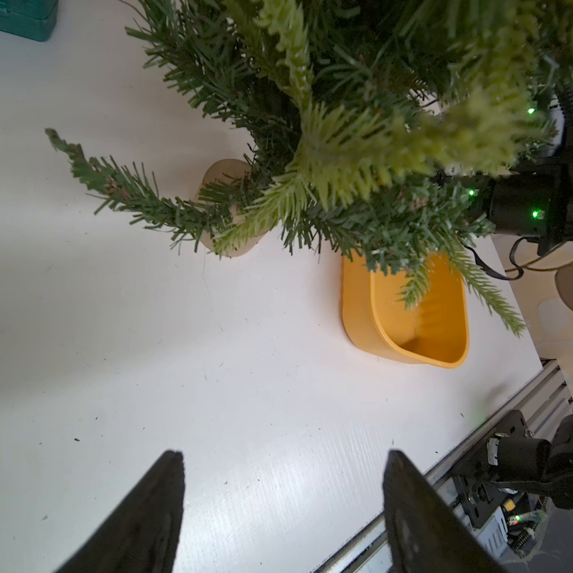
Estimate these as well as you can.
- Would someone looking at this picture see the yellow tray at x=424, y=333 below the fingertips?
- no
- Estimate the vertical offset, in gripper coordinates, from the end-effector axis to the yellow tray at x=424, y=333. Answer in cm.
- down by 16 centimeters
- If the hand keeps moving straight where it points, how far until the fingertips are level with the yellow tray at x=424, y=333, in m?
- roughly 0.30 meters
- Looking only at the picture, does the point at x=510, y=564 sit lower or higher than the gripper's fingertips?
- lower
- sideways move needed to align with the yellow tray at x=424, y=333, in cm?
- right by 19 centimeters
